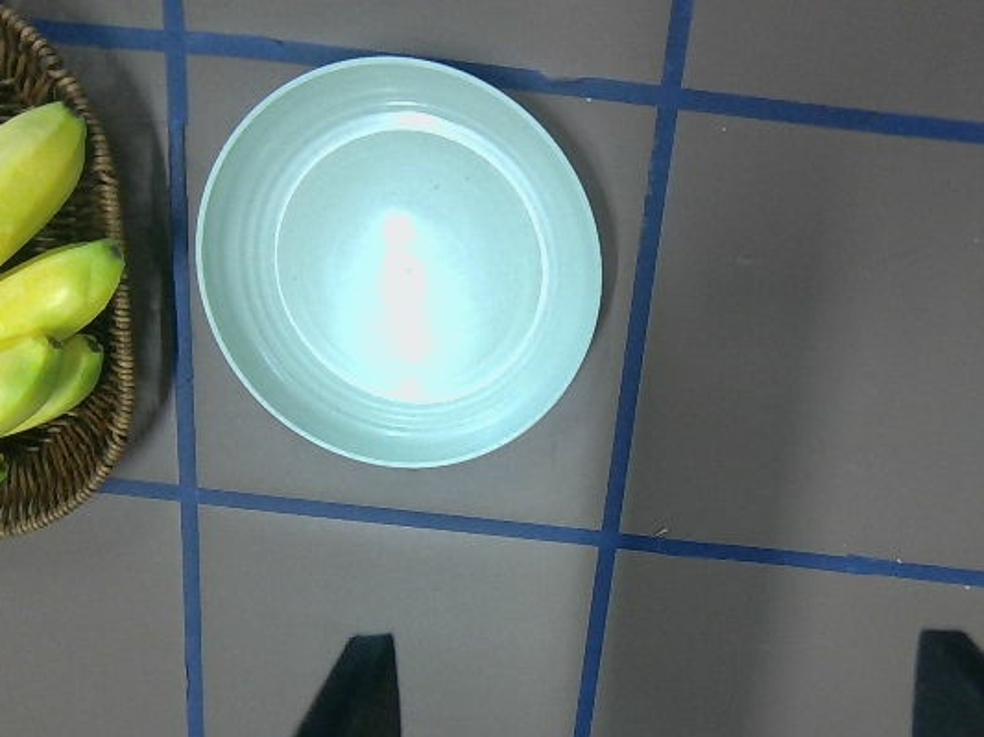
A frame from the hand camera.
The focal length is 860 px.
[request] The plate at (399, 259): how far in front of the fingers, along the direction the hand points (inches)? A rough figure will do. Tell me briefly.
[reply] Around 12 in forward.
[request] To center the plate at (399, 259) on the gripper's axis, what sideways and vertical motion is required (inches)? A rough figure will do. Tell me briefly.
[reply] Go 5 in to the left and 3 in up.
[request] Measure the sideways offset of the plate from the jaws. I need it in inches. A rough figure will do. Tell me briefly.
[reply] Probably 5 in to the left.
